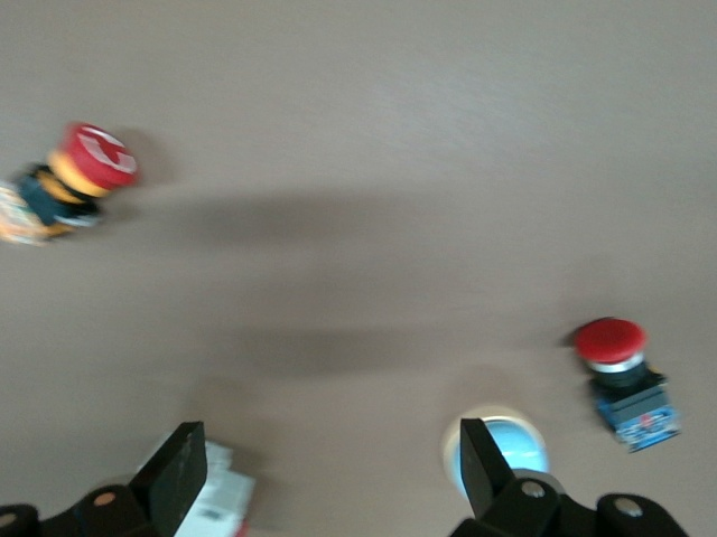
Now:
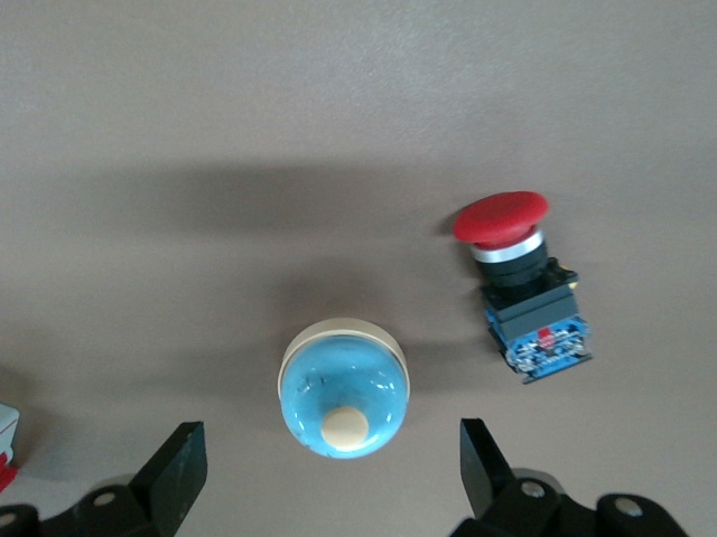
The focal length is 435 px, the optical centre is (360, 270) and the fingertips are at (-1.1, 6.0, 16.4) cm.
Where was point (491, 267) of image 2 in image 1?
[605, 375]
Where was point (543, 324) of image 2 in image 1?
[644, 412]
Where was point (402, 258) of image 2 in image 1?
[534, 363]
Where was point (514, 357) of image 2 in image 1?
[622, 435]
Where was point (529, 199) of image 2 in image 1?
[632, 330]
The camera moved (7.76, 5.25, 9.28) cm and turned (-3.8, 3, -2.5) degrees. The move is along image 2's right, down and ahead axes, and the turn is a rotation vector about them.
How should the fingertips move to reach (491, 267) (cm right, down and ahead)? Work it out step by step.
Match in image 1: (605, 375)
Lens distortion: small
Corrected for the turn = (605, 375) rotated by (3.8, -3, 2.5) degrees = (569, 352)
Shift in y = 352 − 267 = 85 px
Pixels from centre = 352 − 270 = 82 px
Depth = (focal length × move down − pixels from centre × move ahead) ÷ shift = (435 × 5.25 − 82 × 9.28) ÷ 85 = (2283.75 − 760.96) ÷ 85 = 1522.79 ÷ 85 = 17.9 cm
Right of the camera = (x − centre x) × depth ÷ focal length = (491 − 360) × 17.9 ÷ 435 = 5.4 cm
Down from the camera = (y − centre y) × depth ÷ focal length = (267 − 270) × 17.9 ÷ 435 = -0.1 cm
Offset = (right, down, depth) − fingertips = (5.4, -0.1, 17.9) − (-1.1, 6.0, 16.4) = (6.5, -6.1, 1.5) cm
Would closing now pinch that exact spot? no
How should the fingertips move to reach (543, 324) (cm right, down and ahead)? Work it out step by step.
Match in image 1: (644, 412)
Lens distortion: small
Corrected for the turn = (644, 412) rotated by (3.8, -3, 2.5) degrees = (602, 388)
Shift in y = 388 − 324 = 64 px
Pixels from centre = 388 − 270 = 118 px
Depth = (focal length × move down − pixels from centre × move ahead) ÷ shift = (435 × 5.25 − 118 × 9.28) ÷ 64 = (2283.75 − 1095.04) ÷ 64 = 1188.71 ÷ 64 = 18.6 cm
Right of the camera = (x − centre x) × depth ÷ focal length = (543 − 360) × 18.6 ÷ 435 = 7.8 cm
Down from the camera = (y − centre y) × depth ÷ focal length = (324 − 270) × 18.6 ÷ 435 = 2.3 cm
Offset = (right, down, depth) − fingertips = (7.8, 2.3, 18.6) − (-1.1, 6.0, 16.4) = (8.9, -3.7, 2.2) cm
Would closing now pinch that exact spot? no
